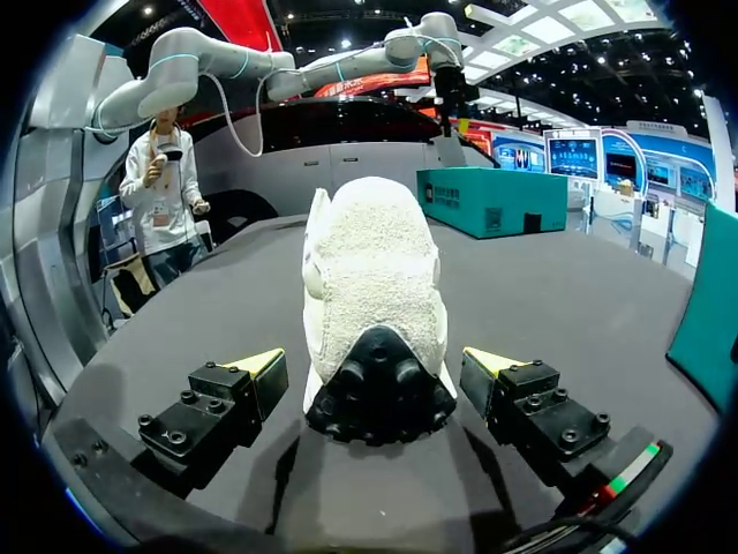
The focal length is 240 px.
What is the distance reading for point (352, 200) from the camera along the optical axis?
0.11 m

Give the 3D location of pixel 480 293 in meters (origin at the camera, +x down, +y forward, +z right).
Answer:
(0.032, 0.257, 0.119)

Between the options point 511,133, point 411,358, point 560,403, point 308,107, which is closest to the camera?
point 560,403

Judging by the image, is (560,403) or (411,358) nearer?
(560,403)

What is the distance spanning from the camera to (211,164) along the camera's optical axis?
7.177 feet

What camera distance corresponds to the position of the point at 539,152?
508.0cm

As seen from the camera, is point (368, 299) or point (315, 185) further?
point (315, 185)

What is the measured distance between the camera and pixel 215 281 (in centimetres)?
35.1

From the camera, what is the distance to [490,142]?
4965 millimetres

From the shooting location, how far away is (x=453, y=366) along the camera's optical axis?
6.30 inches

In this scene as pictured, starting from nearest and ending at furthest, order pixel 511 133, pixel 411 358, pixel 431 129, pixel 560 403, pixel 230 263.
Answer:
pixel 560 403
pixel 411 358
pixel 230 263
pixel 431 129
pixel 511 133

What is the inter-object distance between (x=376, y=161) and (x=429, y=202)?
2077 millimetres

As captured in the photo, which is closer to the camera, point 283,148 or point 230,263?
point 230,263

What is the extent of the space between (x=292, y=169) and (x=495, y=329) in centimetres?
263.9

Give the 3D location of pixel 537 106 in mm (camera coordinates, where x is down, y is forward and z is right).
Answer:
(-4045, 4195, 4169)

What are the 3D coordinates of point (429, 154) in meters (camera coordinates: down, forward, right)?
(-1.277, 2.556, 0.632)

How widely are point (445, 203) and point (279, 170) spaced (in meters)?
2.33

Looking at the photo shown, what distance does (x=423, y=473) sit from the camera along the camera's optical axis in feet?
0.28

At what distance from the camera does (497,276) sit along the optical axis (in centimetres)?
29.2

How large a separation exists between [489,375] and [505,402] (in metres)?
0.01

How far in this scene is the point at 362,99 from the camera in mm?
2227

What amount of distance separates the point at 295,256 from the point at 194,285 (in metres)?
0.20

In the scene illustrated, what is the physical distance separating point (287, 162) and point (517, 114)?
5.98 meters
